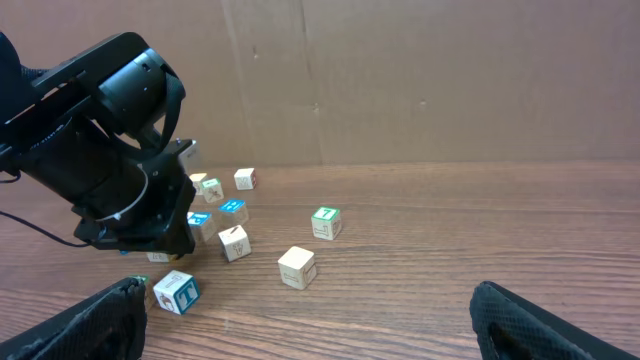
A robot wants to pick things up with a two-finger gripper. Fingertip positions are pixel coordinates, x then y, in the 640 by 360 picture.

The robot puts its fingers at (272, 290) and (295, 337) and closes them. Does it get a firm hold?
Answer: No

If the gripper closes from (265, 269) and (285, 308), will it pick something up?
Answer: No

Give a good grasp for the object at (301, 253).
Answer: [[268, 269], [334, 270]]

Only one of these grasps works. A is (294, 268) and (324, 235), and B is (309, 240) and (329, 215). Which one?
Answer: B

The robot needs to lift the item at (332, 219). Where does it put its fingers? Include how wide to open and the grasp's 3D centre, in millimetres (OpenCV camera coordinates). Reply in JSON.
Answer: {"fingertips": [[311, 225], [344, 232]], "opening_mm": 51, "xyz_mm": [14, 67, 435]}

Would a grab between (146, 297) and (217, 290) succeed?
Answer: Yes

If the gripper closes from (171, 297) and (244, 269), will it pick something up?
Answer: No

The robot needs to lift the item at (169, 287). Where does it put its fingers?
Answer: [[144, 302], [216, 292]]

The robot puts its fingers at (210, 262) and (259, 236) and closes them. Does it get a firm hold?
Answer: Yes

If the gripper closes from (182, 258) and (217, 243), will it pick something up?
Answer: No

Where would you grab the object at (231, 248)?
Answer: [[216, 257], [255, 241]]

